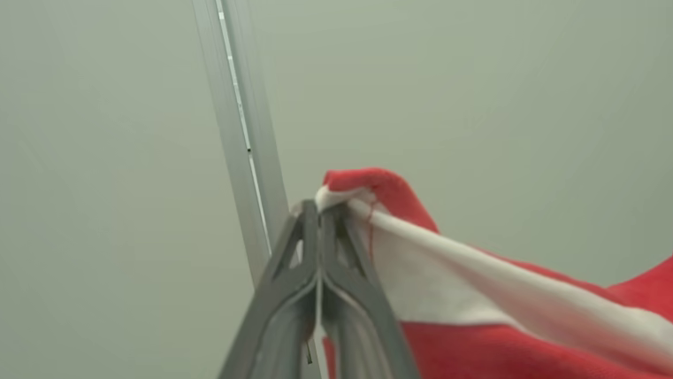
1. Let me know the depth of the point at <172, 32>.
558 mm.
2. I'd like to know which is nearer the camera: the point at <82, 74> or the point at <585, 88>.
The point at <82, 74>.
3. How far does the point at <600, 265> lie from the point of view of this shot?
888 mm.
4. Do you think the point at <498, 52> or the point at <138, 295> is closer to the camera?
The point at <138, 295>.
